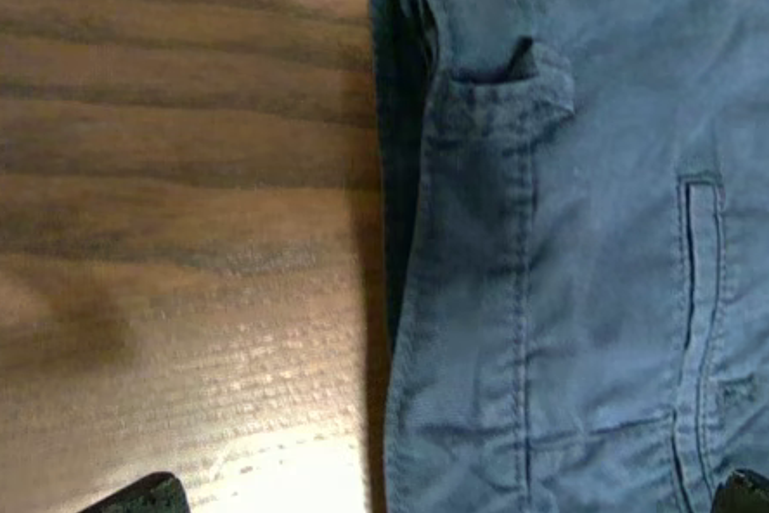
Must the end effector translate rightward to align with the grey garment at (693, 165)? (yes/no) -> Yes
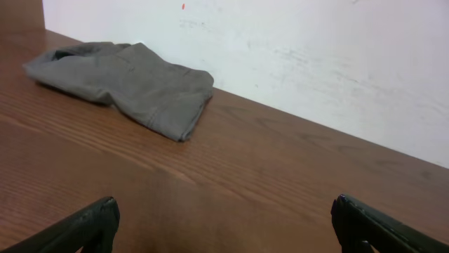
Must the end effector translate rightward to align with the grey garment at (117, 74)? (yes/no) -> No
